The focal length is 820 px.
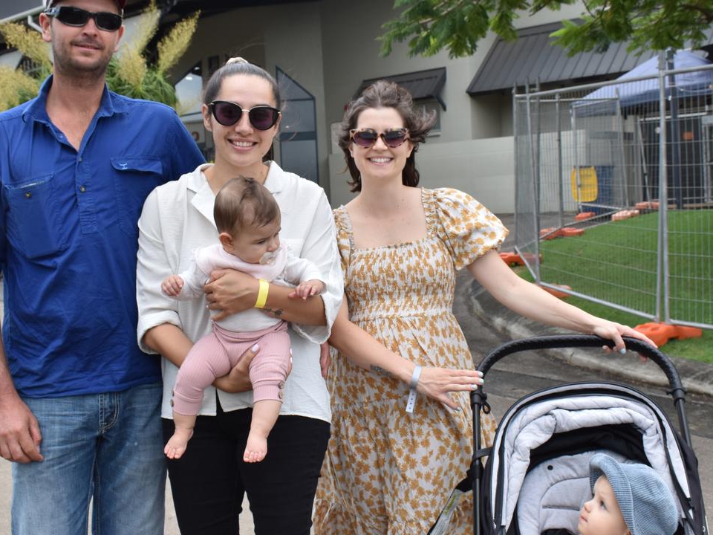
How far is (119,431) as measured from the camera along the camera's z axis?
2.43 metres

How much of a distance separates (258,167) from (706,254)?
20.8 ft

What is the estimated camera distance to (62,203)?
2.32m

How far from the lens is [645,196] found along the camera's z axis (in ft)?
26.7

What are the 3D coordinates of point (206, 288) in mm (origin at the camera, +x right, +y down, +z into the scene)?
(-410, 58, 2220)

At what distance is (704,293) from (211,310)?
23.8 feet

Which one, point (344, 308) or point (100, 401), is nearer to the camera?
point (100, 401)

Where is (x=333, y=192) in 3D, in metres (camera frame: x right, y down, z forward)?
(-0.63, -2.10, 22.74)

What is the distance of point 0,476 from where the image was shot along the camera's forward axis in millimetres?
5031

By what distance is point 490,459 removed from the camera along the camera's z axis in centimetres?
255

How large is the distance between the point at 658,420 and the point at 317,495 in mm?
1303

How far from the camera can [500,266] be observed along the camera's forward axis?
9.94ft

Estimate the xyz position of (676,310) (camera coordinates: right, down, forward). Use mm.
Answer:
(3134, 418, 8023)

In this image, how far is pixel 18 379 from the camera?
7.71ft

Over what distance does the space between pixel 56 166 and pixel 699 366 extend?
18.9 ft

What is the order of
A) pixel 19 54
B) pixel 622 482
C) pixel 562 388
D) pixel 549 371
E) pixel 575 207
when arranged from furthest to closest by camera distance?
1. pixel 19 54
2. pixel 575 207
3. pixel 549 371
4. pixel 562 388
5. pixel 622 482

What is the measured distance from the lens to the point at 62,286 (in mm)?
2319

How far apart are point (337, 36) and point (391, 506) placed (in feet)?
70.1

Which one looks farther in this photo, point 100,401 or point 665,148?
point 665,148

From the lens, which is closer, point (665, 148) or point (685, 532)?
point (685, 532)

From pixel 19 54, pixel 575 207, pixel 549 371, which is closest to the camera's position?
pixel 549 371

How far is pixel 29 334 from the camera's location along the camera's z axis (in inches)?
92.4

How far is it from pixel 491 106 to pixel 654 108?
14.2 meters
